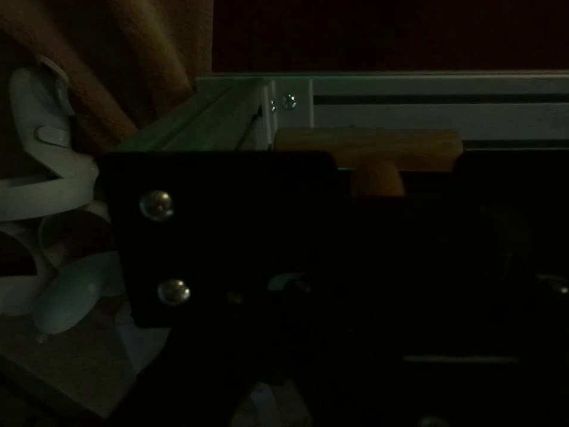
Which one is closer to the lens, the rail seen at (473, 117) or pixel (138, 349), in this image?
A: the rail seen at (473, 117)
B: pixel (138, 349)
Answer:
A: the rail seen at (473, 117)
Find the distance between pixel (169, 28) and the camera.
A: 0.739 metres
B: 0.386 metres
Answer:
B: 0.386 metres
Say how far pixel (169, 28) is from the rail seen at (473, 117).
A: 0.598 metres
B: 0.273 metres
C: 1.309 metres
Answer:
B: 0.273 metres
